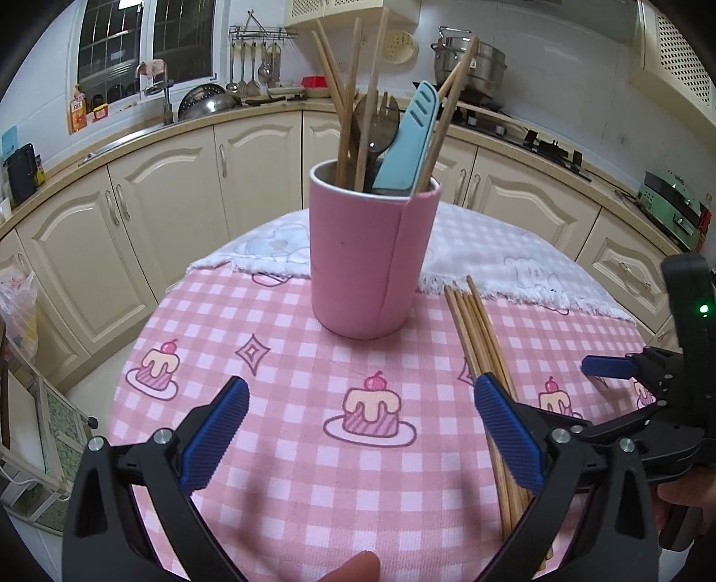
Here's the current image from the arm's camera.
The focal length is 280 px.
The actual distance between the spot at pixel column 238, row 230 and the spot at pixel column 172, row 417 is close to 46 inches.
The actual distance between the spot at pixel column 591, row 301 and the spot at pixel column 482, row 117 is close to 30 inches.
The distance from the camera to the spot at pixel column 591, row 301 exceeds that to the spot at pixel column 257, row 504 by 6 inches.
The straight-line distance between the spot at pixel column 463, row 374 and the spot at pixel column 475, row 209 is 29 inches.
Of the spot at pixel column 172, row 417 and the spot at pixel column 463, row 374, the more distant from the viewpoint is the spot at pixel column 463, row 374.
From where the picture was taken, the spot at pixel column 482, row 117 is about 28 inches away.
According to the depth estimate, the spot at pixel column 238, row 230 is 45 inches from the camera.
